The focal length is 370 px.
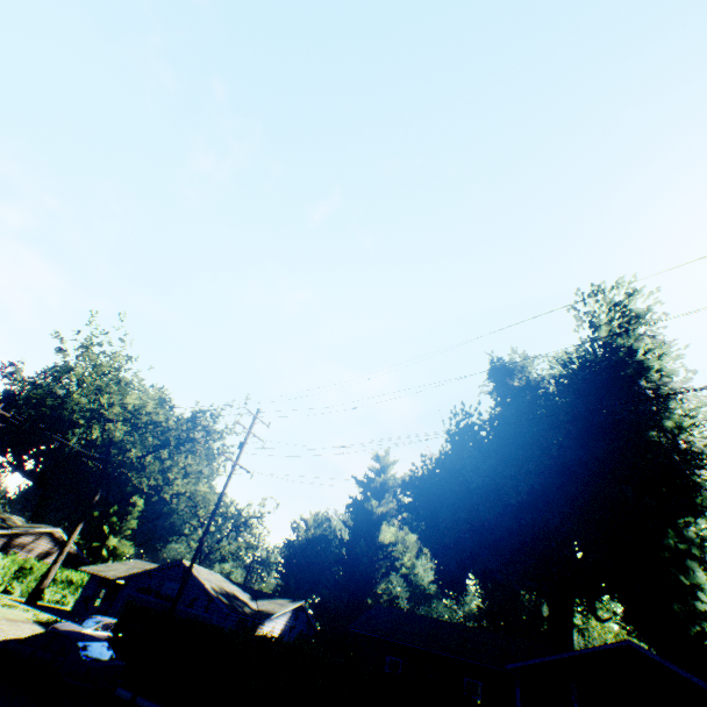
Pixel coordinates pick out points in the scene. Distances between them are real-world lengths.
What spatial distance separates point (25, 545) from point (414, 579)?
57.2 m

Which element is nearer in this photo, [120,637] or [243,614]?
[120,637]

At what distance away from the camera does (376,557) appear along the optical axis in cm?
4128

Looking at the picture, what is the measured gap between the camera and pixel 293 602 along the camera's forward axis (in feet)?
106

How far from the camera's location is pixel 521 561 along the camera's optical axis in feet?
88.7

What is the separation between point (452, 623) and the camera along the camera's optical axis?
28.4 m

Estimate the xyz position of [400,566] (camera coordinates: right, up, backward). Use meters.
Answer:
(8.37, -37.87, -65.28)

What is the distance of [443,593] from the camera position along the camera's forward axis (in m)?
36.0

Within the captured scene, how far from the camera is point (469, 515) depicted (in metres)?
30.6

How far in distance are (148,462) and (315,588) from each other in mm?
37649

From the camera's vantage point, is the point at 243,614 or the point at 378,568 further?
the point at 378,568

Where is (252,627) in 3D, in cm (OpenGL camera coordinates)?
(-757, -2069, -2767)

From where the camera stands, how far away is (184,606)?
86.5 feet

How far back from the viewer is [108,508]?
6423cm

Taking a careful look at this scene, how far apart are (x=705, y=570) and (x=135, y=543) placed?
8069 centimetres

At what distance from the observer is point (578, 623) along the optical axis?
59.9m

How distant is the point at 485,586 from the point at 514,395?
1634 cm

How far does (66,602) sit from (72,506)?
122ft

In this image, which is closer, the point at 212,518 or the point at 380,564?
the point at 212,518

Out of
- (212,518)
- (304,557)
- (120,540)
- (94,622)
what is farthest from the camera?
(120,540)

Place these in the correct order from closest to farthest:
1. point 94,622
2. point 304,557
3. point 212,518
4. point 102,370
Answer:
point 212,518 < point 94,622 < point 102,370 < point 304,557

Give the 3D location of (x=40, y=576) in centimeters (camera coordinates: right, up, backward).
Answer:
(-3225, -2298, -3774)

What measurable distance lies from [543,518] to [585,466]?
6.52 meters
